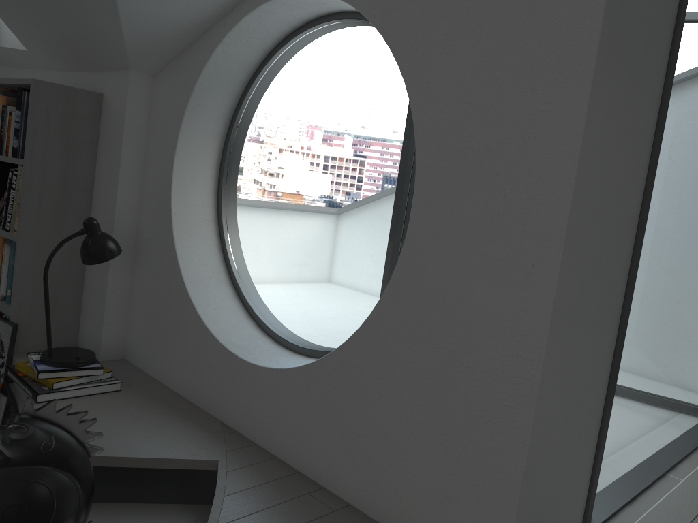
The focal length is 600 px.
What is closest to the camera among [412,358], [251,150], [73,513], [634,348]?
[73,513]

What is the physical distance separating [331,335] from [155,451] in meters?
18.3

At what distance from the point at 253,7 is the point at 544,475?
2054 mm

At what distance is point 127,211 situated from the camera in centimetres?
307

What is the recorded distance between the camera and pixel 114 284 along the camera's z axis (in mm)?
3080

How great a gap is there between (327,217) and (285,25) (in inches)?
774

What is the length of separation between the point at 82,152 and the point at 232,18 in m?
1.13

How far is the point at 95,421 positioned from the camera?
1.68 metres

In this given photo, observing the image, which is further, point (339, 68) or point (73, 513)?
point (339, 68)

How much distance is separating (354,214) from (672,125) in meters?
12.6

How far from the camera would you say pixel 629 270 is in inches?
76.7

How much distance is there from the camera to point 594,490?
2025mm

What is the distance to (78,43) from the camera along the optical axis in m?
3.01

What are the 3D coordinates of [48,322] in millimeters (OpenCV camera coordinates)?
(-1316, 346, 2641)

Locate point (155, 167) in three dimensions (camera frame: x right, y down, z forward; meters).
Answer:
(-0.97, -0.38, 3.02)

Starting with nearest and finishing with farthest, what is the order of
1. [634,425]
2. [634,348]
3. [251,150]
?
[634,425]
[634,348]
[251,150]

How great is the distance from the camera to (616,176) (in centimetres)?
174

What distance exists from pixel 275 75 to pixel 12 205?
16.6 metres

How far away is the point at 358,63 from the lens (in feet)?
102

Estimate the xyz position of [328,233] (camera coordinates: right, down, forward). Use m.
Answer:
(-0.74, -0.35, 22.38)

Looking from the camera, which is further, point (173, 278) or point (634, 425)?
point (634, 425)

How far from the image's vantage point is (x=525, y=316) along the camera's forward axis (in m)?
1.63

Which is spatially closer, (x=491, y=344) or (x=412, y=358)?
(x=491, y=344)
